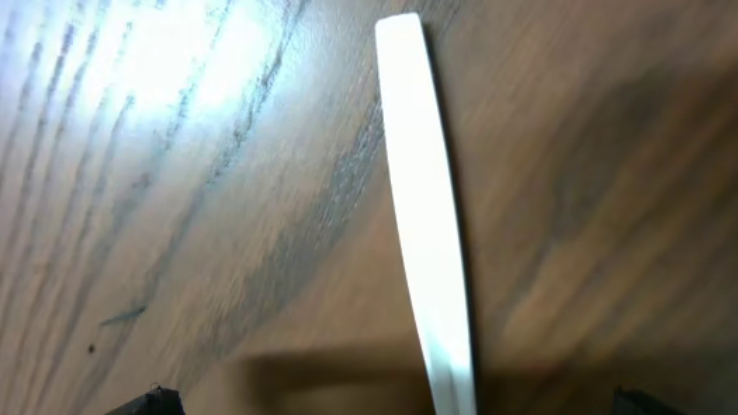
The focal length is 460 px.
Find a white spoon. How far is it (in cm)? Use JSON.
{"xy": [413, 138], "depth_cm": 8.7}
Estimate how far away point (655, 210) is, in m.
0.09
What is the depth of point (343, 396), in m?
0.11
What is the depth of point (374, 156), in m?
0.09
